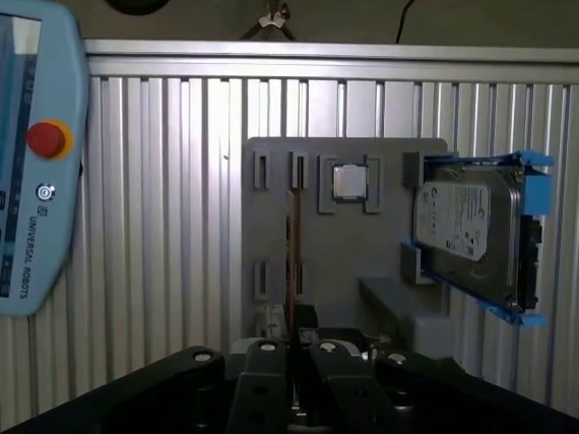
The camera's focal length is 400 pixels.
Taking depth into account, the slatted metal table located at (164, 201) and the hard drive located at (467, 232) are 277 mm apart.
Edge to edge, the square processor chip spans 33 mm.
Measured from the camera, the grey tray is 412 mm away.
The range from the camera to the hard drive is 316 mm.
